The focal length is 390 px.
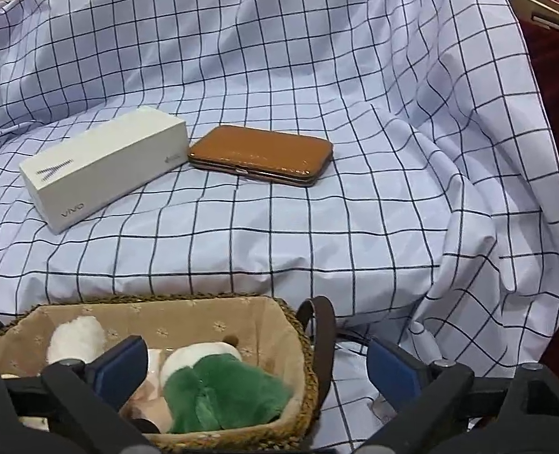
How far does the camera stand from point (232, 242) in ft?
1.113

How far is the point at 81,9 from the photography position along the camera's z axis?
0.498 m

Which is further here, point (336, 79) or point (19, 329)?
point (336, 79)

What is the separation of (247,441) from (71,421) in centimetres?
11.9

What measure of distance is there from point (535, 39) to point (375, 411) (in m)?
0.359

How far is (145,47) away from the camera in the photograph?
0.580 meters

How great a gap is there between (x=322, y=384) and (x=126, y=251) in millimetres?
217

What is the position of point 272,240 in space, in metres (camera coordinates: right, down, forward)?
(-0.006, 0.011, 0.346)

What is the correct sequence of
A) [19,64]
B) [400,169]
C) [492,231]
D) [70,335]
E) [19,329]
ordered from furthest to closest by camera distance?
[19,64]
[400,169]
[492,231]
[19,329]
[70,335]

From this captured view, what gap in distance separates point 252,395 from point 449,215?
25.7 centimetres

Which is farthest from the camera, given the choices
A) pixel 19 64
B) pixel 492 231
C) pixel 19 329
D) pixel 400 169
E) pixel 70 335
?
pixel 19 64

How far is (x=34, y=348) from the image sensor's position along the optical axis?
11.16 inches

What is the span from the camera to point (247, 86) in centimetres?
60.0

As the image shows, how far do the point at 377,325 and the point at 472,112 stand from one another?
0.226 m

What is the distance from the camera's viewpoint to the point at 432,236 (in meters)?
0.346

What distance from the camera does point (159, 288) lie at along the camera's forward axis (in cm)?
33.1

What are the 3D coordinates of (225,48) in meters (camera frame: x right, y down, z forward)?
(-0.080, -0.276, 0.573)

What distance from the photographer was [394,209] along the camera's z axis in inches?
14.68

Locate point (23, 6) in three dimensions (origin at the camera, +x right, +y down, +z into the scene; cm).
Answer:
(-44.4, -39.8, 52.2)

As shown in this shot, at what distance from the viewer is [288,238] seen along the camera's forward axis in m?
0.347

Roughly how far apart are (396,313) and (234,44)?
0.458 m

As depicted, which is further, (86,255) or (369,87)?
(369,87)

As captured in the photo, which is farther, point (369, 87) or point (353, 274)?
point (369, 87)
